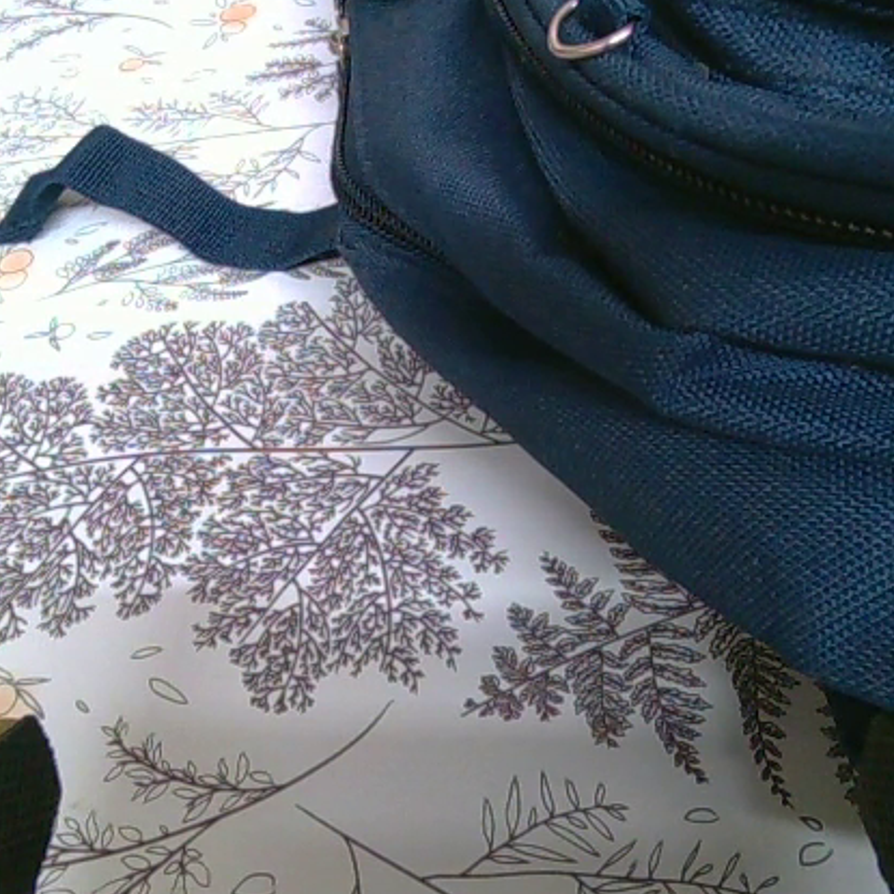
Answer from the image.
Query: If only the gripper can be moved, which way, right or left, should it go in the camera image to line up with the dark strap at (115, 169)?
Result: left
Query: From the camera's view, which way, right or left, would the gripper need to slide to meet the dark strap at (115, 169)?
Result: left
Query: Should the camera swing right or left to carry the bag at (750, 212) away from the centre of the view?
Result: left
